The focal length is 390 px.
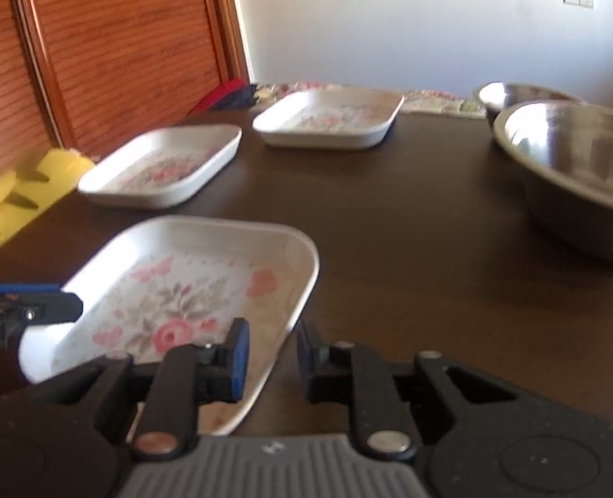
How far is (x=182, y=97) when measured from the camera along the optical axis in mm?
1126

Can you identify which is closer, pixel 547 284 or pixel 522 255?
pixel 547 284

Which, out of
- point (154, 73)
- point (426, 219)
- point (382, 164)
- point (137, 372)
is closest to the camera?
point (137, 372)

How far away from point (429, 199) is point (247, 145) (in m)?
0.207

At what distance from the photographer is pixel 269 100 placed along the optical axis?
1.324 meters

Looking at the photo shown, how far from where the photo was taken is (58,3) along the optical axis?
2.114ft

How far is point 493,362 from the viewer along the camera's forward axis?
6.14 inches

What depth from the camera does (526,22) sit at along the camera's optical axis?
151.0 cm

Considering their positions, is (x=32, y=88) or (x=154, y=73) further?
(x=154, y=73)

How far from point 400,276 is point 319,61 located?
7.108ft

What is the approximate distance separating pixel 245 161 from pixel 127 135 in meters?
0.758

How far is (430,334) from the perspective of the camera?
17.5cm

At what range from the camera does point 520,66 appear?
1.665 m

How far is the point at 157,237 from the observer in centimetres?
19.7

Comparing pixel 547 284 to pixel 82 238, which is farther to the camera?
pixel 82 238

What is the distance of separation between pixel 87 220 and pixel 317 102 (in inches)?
11.62

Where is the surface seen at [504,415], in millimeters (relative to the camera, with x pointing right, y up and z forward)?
(36, -30, 60)

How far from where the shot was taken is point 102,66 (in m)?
0.819

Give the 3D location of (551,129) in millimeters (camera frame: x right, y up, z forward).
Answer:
(194, 90, 255)

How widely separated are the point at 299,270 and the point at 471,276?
9.8cm

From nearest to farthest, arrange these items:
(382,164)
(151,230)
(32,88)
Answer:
(151,230), (382,164), (32,88)

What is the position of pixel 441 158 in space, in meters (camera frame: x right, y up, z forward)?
(0.118, 0.077, 0.322)

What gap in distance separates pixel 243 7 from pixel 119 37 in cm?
148.3
